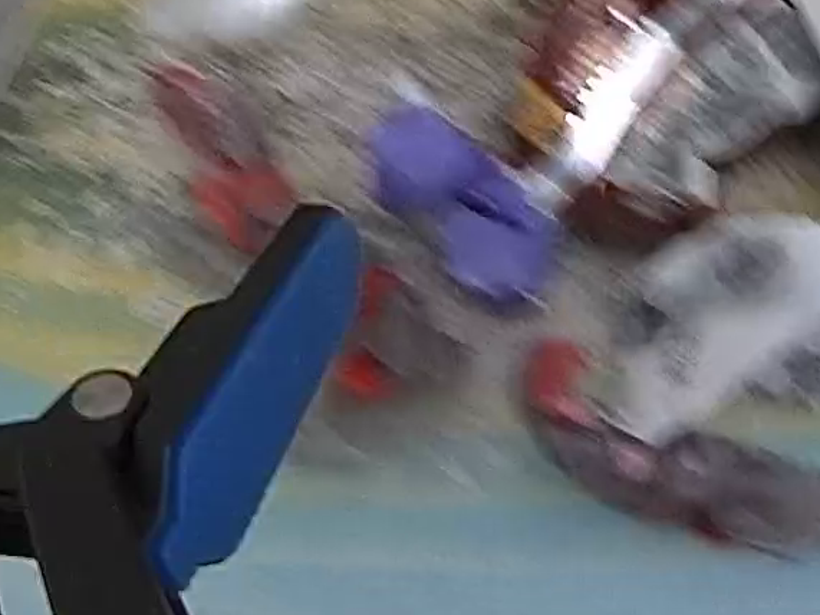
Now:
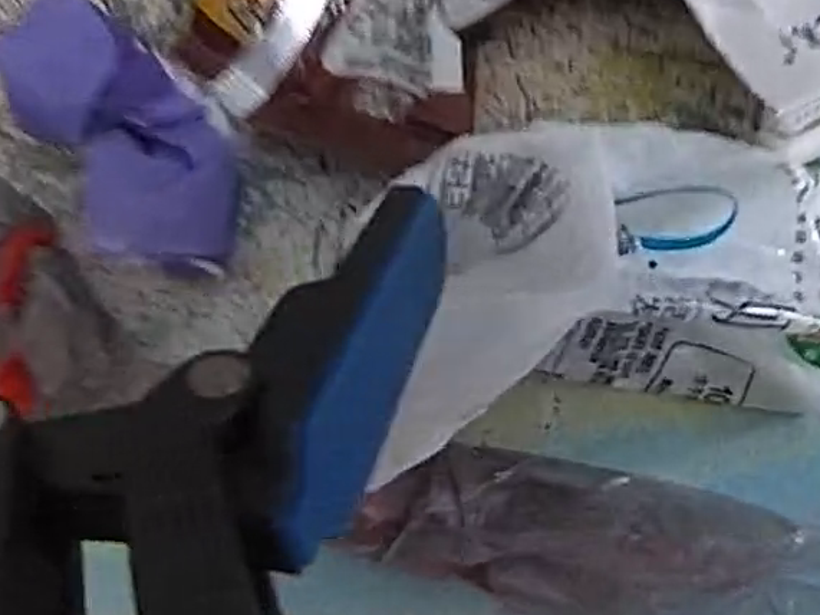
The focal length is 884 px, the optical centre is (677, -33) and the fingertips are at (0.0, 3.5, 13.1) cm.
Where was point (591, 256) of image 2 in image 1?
[806, 307]
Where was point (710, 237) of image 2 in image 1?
out of view
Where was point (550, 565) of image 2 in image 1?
[761, 507]
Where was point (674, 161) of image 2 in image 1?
out of view
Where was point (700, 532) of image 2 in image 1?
out of view
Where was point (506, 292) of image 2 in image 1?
[744, 329]
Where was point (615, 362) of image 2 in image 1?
[807, 384]
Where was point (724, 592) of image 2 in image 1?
out of view
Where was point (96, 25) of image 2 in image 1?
[451, 134]
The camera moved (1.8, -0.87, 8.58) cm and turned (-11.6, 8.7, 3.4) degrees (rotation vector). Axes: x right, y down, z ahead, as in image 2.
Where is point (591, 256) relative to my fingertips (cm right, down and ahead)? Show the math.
Match in image 1: (806, 307)
Lens distortion: too large to triangulate
Depth by eye: about 12.5 cm
Right of the camera: about -1.3 cm
Down from the camera: about 4.3 cm
Offset = (right, down, depth) - fingertips = (-1.3, 4.3, 12.5) - (0.0, 3.5, 13.1) = (-1.3, 0.8, -0.6) cm
Between the fingers? yes
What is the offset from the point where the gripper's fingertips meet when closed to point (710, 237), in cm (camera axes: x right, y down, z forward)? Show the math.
Match in image 1: out of view, so can't triangulate
Depth by eye: about 15.6 cm
Right of the camera = (x - centre x) * depth / focal length = (710 - 677) * 15.6 / 884 = 0.6 cm
Down from the camera = (y - centre y) * depth / focal length = (237 - (-33)) * 15.6 / 884 = 4.8 cm
Offset = (right, down, depth) - fingertips = (0.6, 4.8, 15.6) - (0.0, 3.5, 13.1) = (0.6, 1.3, 2.5) cm
Between the fingers? no
